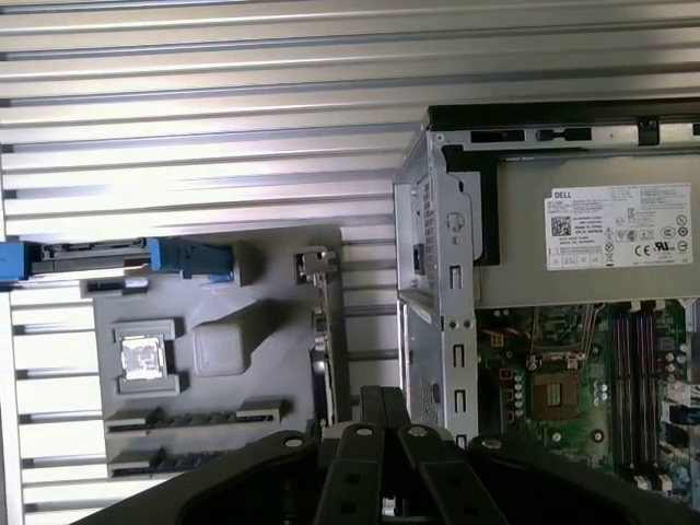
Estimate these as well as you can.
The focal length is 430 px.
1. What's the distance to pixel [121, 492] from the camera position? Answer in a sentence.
Pixel [121, 492] appears at a camera distance of 38.2cm.
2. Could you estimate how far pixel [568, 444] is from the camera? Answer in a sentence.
The depth of pixel [568, 444] is 37.1cm.
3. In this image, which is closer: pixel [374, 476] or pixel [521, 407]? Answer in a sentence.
Comparing pixel [374, 476] with pixel [521, 407], the nearer to the camera is pixel [374, 476].
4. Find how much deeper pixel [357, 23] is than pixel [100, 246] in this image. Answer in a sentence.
Measured from the camera, pixel [357, 23] sits behind pixel [100, 246] by 15.0cm.
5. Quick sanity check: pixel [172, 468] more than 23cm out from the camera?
Yes.
